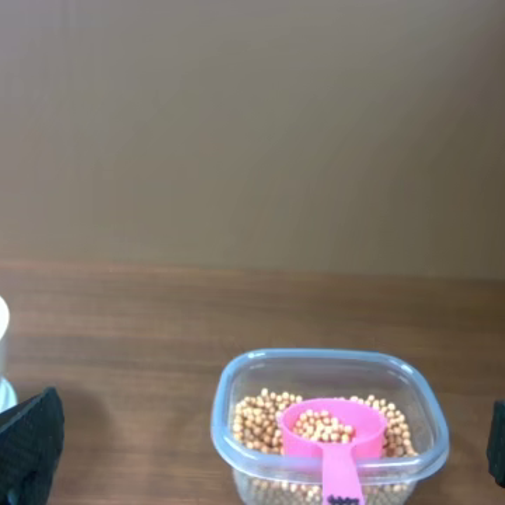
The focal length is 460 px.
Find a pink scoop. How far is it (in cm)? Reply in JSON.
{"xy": [355, 414], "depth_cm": 35.0}
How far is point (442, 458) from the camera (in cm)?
29.0
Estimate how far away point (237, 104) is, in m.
0.570
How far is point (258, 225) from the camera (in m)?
0.637
